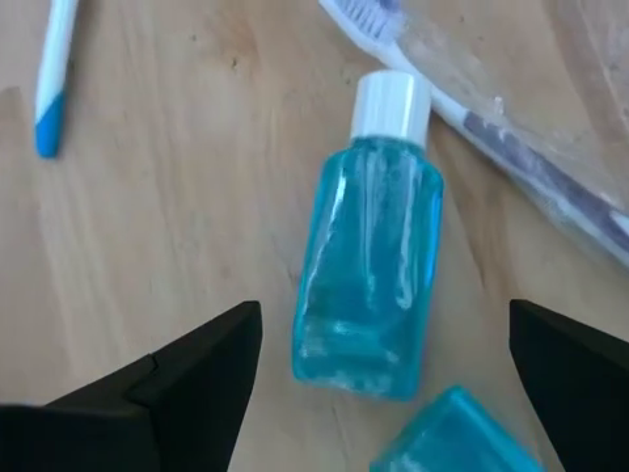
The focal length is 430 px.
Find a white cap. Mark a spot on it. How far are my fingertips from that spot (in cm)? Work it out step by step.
Where the fingertips would meet: at (381, 314), depth ≈ 11.0 cm
White cap: at (392, 112), depth ≈ 12.3 cm
Ahead = object depth - fingertip depth = 12.3 - 11.0 = 1.3 cm
Right of the fingertips ≈ 0.5 cm
Down from the fingertips ≈ -5.6 cm
Distance = √(ahead² + right² + down²) = √(1.3² + 0.5² + (-5.6)²) = 5.8 cm
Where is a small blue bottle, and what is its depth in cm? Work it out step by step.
Location: (371, 251)
Edge pixels: (351, 389), (395, 71)
Size in the image = √((395 - 351)² + (389 - 71)²) = 321 px
Actual size ≈ 9.2 cm
Depth = focal length × actual size / size in the image = 430 × 9.2 / 321 = 12.3 cm
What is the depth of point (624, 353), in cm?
7.3
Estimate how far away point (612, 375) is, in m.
0.07
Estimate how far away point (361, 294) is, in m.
0.11
